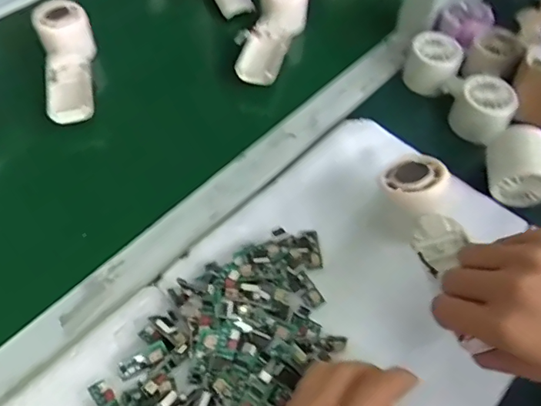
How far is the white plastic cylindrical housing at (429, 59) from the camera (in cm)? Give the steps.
Endpoints: (444, 34), (420, 94)
Actual size ≈ 7.5 cm
Size in pixels = √((444 - 420)² + (94 - 34)²) = 65 px
Focal length ≈ 500 px
Depth = focal length · actual size / size in pixels = 500 · 7.5 / 65 = 57.7 cm
